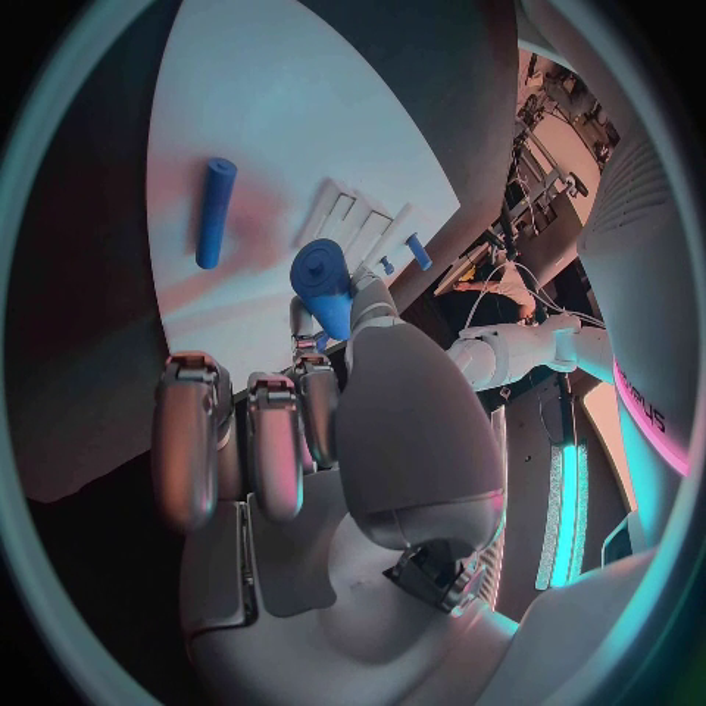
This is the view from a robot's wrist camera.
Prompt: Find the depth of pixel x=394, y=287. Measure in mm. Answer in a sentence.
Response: The depth at pixel x=394, y=287 is 441 mm.

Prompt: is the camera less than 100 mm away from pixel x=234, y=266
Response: No.

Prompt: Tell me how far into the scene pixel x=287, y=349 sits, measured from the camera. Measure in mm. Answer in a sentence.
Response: By my estimate, pixel x=287, y=349 is 320 mm from the camera.

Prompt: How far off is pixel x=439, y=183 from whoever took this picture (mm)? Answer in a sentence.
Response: The distance from the camera to pixel x=439, y=183 is 191 mm.

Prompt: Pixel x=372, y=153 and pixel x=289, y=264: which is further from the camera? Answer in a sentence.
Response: For pixel x=372, y=153 versus pixel x=289, y=264, the deeper object is pixel x=289, y=264.

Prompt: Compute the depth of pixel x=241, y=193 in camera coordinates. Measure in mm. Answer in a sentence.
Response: Pixel x=241, y=193 has a depth from the camera of 88 mm.

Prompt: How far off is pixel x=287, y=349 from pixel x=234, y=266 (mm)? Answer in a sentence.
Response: Pixel x=287, y=349 lies at a distance from pixel x=234, y=266 of about 200 mm.

